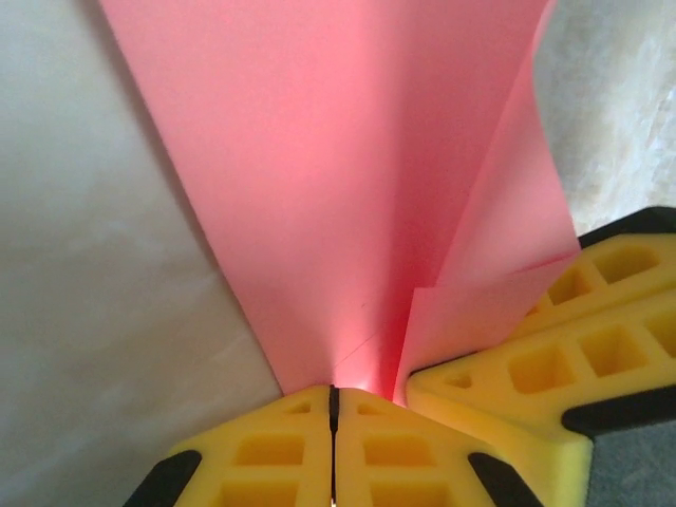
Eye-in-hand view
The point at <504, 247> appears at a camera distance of 0.089 m.
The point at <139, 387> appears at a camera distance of 0.067 m.
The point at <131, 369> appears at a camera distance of 0.065 m.
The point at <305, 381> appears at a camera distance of 0.089 m.
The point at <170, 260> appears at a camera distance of 0.065 m.
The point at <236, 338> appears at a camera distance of 0.076 m.
